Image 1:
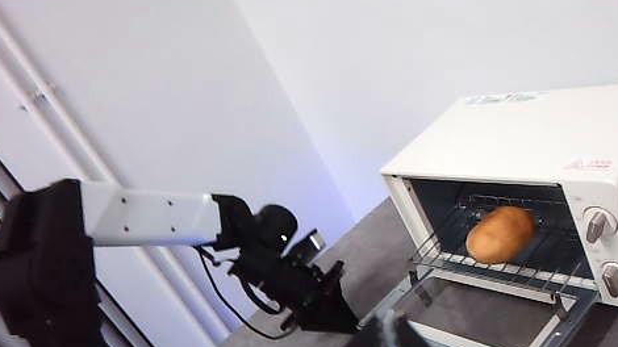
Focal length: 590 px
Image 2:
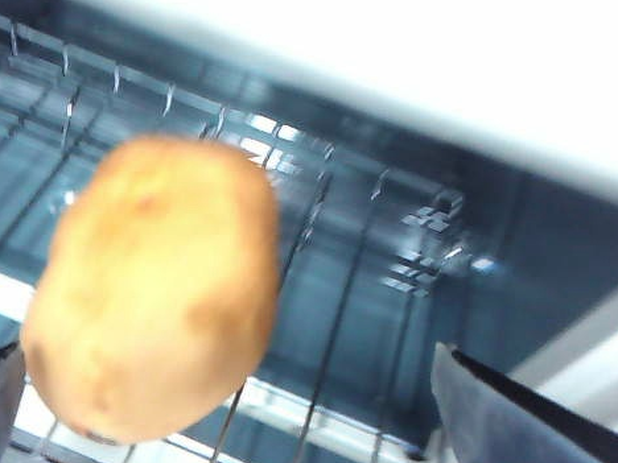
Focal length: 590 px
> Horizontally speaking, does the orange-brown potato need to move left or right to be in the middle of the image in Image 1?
Left.
